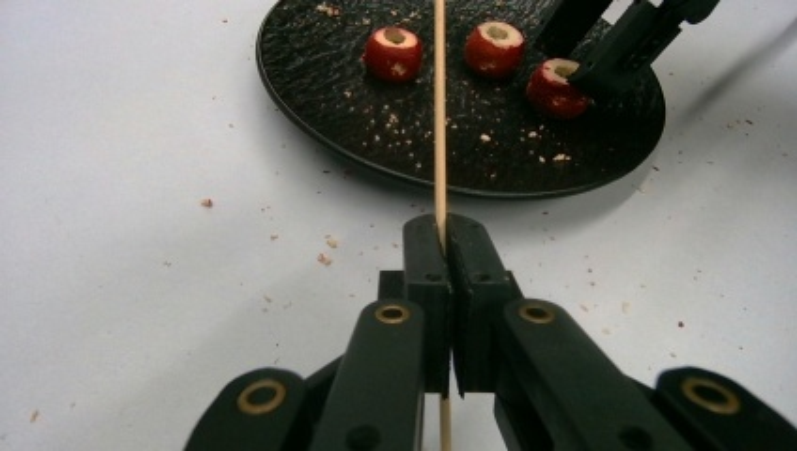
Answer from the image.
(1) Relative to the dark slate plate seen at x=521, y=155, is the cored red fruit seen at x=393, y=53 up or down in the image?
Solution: up
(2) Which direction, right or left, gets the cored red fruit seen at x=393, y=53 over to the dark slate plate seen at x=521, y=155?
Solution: right
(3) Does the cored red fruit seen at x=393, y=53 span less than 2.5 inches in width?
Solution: Yes
